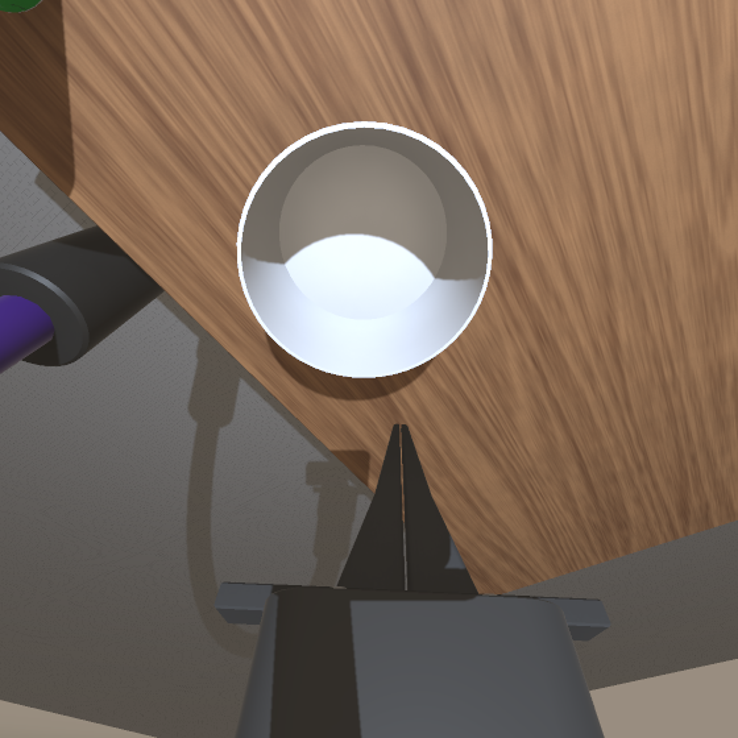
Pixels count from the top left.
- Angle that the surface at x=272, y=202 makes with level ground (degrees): 81°
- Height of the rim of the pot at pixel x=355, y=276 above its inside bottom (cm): 7 cm
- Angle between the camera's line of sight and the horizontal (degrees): 57°
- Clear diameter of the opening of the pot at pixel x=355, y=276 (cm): 14 cm
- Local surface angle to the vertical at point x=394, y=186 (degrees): 90°
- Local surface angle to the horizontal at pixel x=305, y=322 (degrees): 83°
